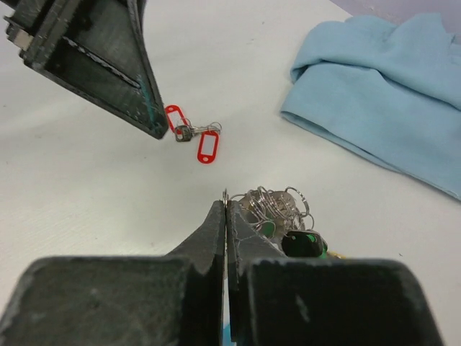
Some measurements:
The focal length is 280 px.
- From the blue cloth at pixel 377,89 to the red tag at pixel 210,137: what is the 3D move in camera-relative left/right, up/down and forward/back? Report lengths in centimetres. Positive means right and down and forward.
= [-21.2, 6.2, -0.6]
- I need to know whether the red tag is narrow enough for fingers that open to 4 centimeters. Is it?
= yes
